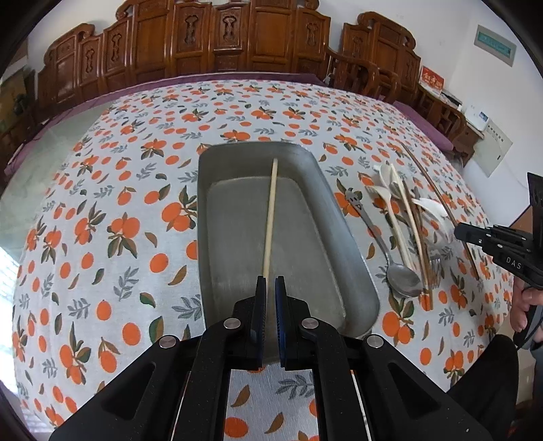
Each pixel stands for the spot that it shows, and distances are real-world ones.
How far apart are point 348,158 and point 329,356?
32.8 centimetres

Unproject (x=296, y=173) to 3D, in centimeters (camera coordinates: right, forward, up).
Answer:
(3.2, 25.2, 7.1)

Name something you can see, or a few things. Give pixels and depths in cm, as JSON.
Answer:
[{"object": "tray", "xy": [339, 238], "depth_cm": 19.1}, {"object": "counter", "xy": [136, 169], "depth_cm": 25.2}]

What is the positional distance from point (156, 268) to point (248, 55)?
4.101 ft

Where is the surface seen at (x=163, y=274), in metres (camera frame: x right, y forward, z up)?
(-0.103, 0.178, -0.042)

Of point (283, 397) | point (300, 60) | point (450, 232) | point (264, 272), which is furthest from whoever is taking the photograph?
point (300, 60)

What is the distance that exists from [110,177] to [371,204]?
38.6cm

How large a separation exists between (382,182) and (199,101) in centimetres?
42.1

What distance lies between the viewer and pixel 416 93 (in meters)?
1.045

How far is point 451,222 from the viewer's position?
0.279 m

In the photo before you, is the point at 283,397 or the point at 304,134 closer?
the point at 283,397

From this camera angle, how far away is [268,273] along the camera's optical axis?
0.624 feet

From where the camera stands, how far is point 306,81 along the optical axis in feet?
2.968

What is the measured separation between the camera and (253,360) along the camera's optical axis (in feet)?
0.216

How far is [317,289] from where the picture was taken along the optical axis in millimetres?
189

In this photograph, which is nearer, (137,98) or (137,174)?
(137,174)

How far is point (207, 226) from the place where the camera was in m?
0.212

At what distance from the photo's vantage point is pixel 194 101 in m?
0.395
